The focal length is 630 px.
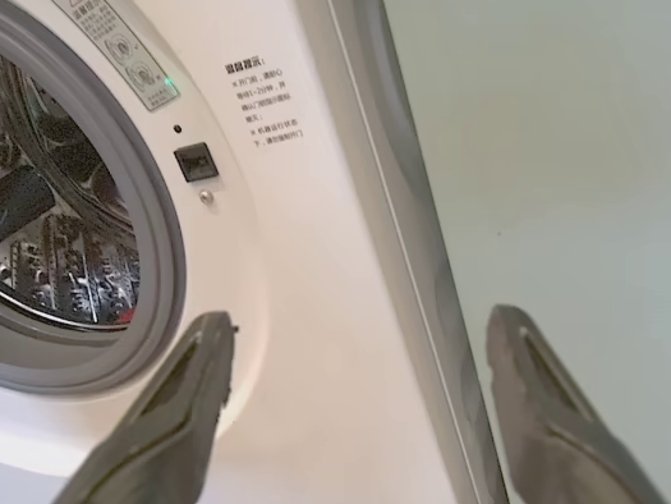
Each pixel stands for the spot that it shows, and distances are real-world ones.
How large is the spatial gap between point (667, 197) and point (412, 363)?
0.181m

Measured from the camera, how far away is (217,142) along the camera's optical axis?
1.204 ft

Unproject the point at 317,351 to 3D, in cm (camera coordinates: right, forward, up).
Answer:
(-1.2, 41.7, -6.5)

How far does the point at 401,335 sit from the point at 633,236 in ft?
0.483

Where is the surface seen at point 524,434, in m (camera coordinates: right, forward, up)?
(0.026, 0.085, -0.025)

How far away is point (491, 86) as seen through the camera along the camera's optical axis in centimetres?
30.6

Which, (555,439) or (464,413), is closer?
(555,439)

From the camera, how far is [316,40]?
308mm

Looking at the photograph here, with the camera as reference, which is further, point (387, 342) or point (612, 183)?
point (387, 342)

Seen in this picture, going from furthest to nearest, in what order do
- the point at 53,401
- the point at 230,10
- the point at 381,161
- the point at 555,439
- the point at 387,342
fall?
1. the point at 53,401
2. the point at 387,342
3. the point at 381,161
4. the point at 230,10
5. the point at 555,439

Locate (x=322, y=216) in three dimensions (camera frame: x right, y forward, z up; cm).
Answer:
(-0.7, 36.0, 2.0)

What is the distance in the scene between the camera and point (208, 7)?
0.307 m

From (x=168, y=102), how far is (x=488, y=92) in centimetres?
18.1

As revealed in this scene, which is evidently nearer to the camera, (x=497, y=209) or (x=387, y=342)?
(x=497, y=209)

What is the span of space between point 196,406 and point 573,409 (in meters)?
0.050

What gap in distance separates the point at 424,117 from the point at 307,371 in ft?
0.644

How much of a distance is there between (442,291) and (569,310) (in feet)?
0.246

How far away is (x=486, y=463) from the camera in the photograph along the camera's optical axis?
1.546ft

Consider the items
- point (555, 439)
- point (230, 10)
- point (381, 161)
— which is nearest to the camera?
point (555, 439)

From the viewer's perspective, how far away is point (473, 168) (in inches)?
12.98

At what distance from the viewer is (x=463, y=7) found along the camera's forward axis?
11.36 inches

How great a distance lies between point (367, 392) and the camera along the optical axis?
1.402ft

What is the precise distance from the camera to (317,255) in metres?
0.375
